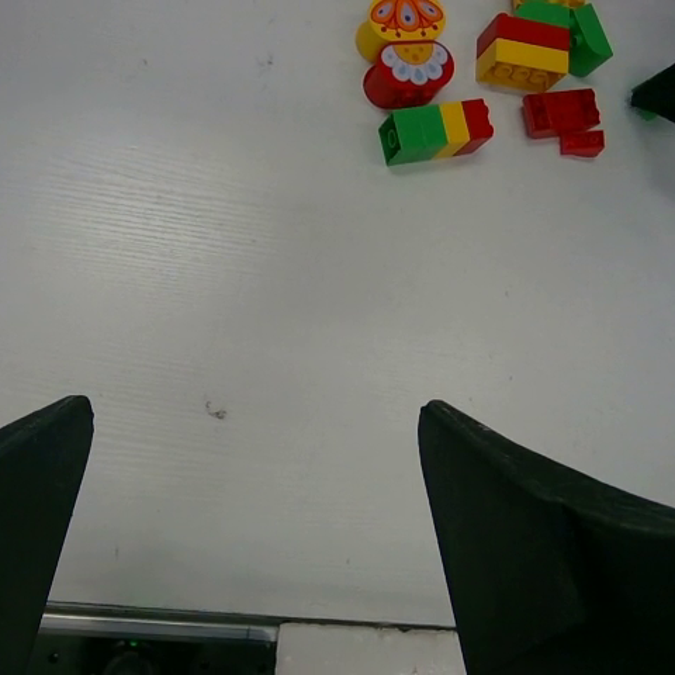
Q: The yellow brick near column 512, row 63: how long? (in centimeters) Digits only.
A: 6.8
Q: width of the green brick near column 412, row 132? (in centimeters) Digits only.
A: 4.6
